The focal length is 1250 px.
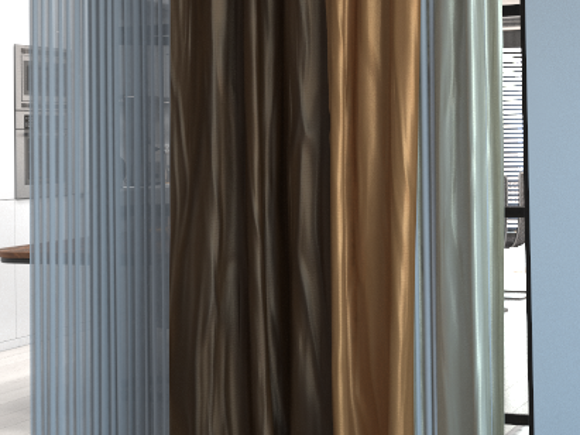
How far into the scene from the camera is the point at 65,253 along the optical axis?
136 inches

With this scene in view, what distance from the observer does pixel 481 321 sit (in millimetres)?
2836

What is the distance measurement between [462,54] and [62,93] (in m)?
1.14

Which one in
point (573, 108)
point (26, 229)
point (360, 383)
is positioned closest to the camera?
point (573, 108)

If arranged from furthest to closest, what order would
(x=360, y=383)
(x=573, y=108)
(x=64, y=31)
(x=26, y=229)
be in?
(x=26, y=229)
(x=64, y=31)
(x=360, y=383)
(x=573, y=108)

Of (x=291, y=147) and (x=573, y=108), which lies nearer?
(x=573, y=108)

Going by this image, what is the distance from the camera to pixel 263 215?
3.05m

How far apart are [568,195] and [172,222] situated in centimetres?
95

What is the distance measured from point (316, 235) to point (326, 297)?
5.9 inches

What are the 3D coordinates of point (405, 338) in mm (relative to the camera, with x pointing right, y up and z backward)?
(267, -276, -2903)

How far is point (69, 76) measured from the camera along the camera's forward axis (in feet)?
11.1

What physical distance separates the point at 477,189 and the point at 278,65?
24.0 inches

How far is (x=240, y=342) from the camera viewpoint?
311cm

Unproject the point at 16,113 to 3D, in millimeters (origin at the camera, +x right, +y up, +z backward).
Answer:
(-1762, 680, -8304)

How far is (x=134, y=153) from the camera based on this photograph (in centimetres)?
331

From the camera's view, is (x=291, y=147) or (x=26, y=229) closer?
(x=291, y=147)

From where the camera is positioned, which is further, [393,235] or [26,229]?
[26,229]

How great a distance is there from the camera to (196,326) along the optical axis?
3.08 m

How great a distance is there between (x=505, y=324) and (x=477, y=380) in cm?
38

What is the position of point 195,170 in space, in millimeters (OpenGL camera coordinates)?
(-228, 117, -3085)

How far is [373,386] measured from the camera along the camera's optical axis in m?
3.00

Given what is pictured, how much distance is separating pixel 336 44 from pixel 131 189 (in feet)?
2.41

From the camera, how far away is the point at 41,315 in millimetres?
3490
